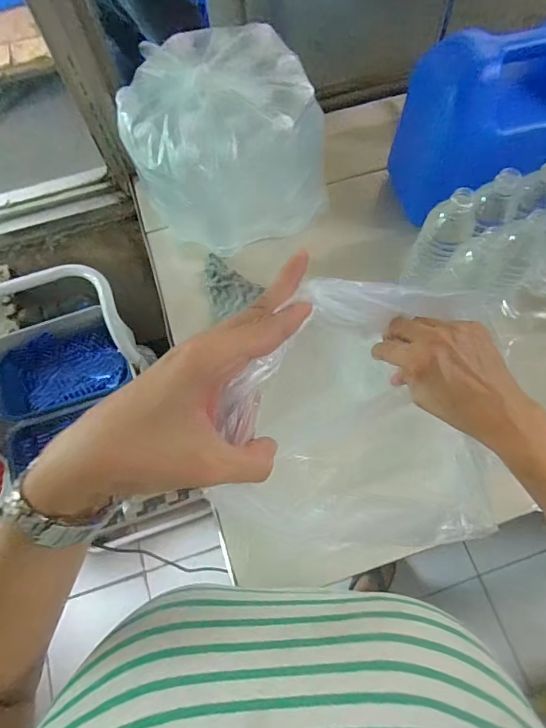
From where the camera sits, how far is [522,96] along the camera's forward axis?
55.8 cm

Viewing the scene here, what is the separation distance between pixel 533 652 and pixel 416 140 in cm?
138.0

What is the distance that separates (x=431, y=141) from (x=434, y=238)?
0.155 m

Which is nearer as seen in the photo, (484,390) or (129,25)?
(484,390)

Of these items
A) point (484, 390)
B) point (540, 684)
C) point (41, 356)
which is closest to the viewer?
point (484, 390)

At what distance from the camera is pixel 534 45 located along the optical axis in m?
0.531

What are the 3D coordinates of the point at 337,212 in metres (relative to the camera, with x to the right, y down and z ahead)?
(0.127, -0.298, 0.862)

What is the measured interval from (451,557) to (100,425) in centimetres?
147.4

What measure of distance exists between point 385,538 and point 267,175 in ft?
1.689

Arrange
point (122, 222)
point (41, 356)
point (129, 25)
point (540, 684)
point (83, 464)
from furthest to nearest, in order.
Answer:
point (129, 25), point (540, 684), point (122, 222), point (41, 356), point (83, 464)

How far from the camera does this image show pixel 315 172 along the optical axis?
2.259 feet

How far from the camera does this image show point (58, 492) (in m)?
0.202

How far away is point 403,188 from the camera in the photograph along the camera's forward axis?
2.359 ft

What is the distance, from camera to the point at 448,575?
1.375m

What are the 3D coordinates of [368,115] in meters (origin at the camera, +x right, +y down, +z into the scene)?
(0.182, -0.473, 0.834)

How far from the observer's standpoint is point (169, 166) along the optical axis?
22.04 inches

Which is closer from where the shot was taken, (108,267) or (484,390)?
(484,390)

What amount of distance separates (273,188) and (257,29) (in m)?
0.211

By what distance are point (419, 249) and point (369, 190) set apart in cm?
29.2

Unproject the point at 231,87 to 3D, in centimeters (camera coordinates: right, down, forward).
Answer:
(-5.4, -35.7, 56.6)

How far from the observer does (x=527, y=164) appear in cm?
60.3

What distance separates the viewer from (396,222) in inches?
32.93

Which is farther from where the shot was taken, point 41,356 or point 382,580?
point 382,580
